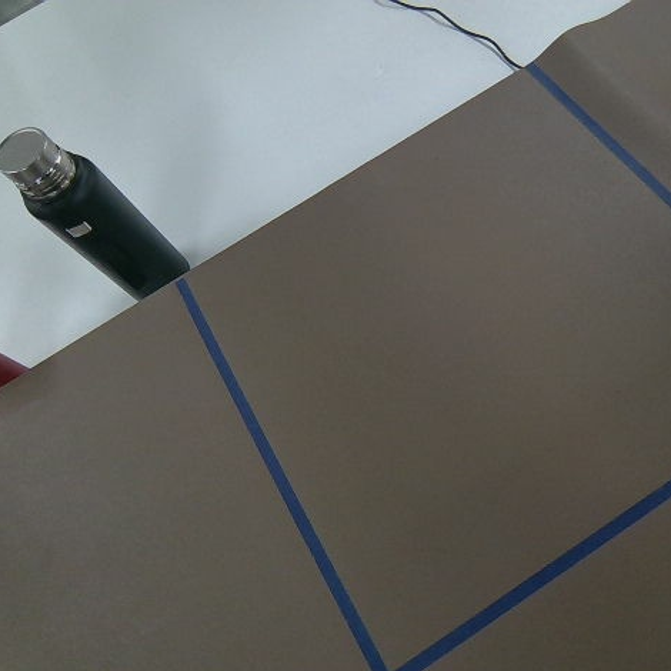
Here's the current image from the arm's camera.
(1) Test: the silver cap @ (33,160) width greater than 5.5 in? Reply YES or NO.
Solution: NO.
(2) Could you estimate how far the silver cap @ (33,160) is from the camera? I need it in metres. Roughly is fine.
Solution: About 0.56 m.
